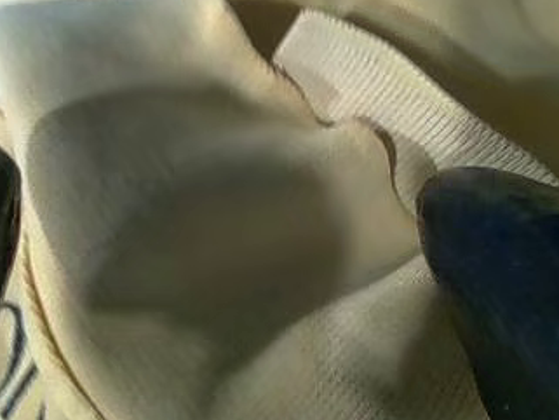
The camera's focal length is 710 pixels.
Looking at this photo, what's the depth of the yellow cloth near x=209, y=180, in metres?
0.112 m
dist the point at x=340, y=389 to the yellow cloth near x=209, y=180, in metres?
0.036 m
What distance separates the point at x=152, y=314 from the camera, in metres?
0.103 m
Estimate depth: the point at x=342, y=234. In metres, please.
0.115 m
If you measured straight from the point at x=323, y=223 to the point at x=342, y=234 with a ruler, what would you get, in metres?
0.003 m
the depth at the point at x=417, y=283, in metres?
0.109 m
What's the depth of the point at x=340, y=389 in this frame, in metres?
0.101 m
